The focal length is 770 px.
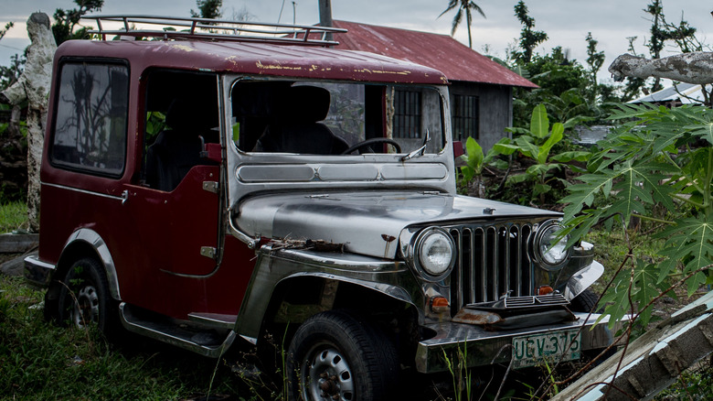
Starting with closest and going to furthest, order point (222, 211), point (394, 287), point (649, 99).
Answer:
point (394, 287)
point (222, 211)
point (649, 99)

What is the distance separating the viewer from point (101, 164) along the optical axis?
198 inches

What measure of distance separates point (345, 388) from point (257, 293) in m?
0.71

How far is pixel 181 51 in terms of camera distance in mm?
4453

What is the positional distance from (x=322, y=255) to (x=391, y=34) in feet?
51.1

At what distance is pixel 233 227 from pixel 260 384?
85 cm

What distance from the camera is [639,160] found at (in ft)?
10.2

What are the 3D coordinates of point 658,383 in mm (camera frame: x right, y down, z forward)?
(1078, 651, 2762)

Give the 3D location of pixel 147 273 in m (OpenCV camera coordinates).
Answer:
(-1.26, 0.44, 4.67)

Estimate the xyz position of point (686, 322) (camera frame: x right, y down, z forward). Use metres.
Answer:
(1.21, 0.45, 2.82)

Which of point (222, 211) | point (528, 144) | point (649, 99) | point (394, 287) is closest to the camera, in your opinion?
point (394, 287)

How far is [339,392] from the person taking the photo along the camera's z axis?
3.54 metres

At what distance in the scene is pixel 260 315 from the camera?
391 cm

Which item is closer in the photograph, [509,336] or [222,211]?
[509,336]

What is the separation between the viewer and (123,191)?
187 inches

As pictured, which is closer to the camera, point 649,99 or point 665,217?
point 665,217

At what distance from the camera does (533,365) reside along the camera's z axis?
3.56 metres

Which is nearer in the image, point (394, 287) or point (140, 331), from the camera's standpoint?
point (394, 287)

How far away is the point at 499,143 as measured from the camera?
35.1 feet

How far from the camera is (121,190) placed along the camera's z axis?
4785mm

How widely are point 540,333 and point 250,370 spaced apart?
4.92ft

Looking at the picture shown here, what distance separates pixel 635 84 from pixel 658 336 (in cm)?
3009

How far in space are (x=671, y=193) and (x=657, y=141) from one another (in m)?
0.23
